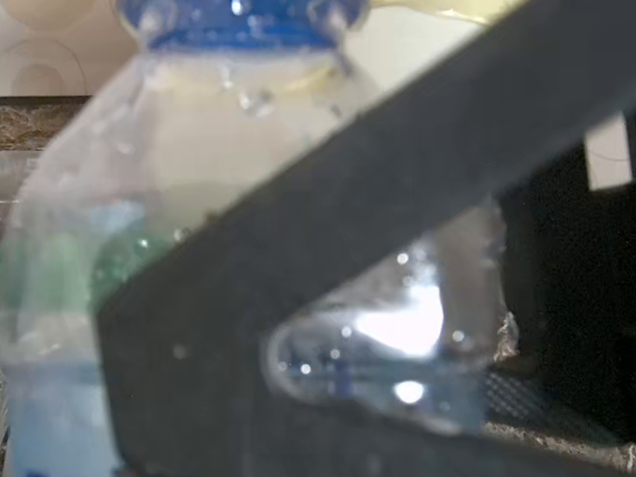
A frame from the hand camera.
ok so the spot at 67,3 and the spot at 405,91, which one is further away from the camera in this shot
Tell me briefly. The spot at 67,3 is the farther one.
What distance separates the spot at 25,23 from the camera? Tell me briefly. Around 20.8 inches.
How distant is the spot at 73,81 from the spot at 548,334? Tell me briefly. Approximately 23.4 inches.
